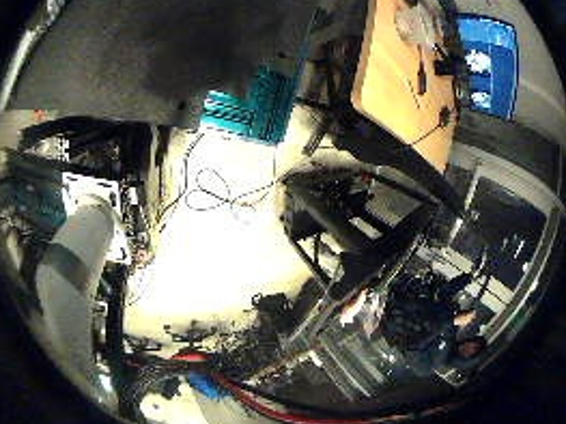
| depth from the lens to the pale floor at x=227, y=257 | 1.423 m |
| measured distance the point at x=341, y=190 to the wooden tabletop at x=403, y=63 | 0.984 m |
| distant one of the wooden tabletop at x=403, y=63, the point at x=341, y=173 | the point at x=341, y=173 |
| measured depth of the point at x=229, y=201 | 1.109 m |
